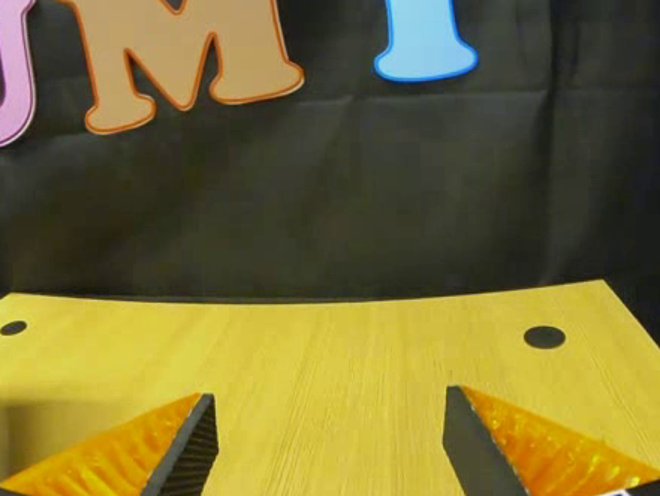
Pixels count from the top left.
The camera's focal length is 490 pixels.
Relative to the camera, point [234, 135] sits at a depth of 73 centimeters.
Measured point to point, point [518, 153] and point [300, 212] are 37 centimeters apart.
A string stretched from point [500, 273] to point [234, 135] would measure 51 centimeters.
Depth-wise, of point [300, 212] and point [83, 346], the nearer is point [83, 346].
The camera sees point [198, 367] at a depth of 59 centimeters.
